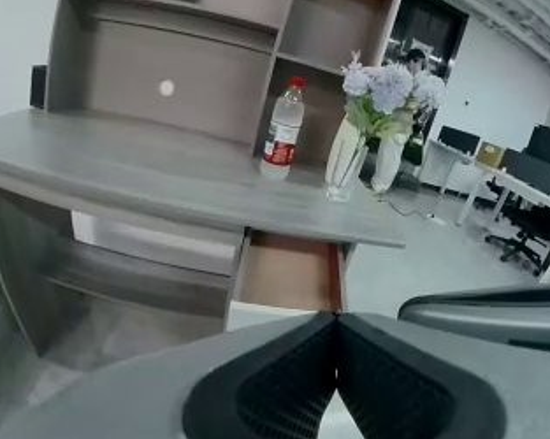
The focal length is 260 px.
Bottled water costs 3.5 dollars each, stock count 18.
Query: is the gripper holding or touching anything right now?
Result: No, the gripper doesn't appear to be holding anything.
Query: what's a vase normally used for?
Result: Holding flowers
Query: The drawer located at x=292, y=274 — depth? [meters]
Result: Close to 0.533 m.
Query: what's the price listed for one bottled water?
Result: The listed price is 3.5 dollars each.
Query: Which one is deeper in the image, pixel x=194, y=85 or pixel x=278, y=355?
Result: Pixel x=194, y=85 sits farther back.
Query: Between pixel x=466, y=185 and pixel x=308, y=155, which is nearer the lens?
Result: It's pixel x=308, y=155.
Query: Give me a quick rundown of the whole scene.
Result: A grey wooden desk with a shelf unit stands in an office-like room, with its drawer pulled open. A clear bottle with a red cap and pale blue flowers in a vase are on top. Other desks, monitors and an office chair are in the background, and the gripper is at the bottom of the view.
